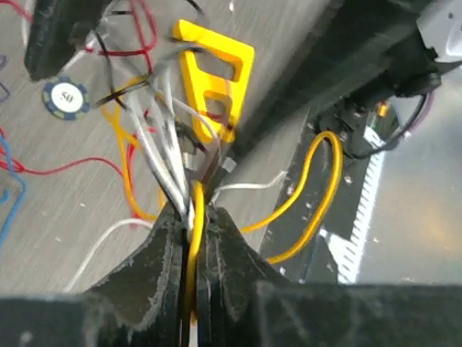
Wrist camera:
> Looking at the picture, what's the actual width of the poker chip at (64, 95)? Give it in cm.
4.0
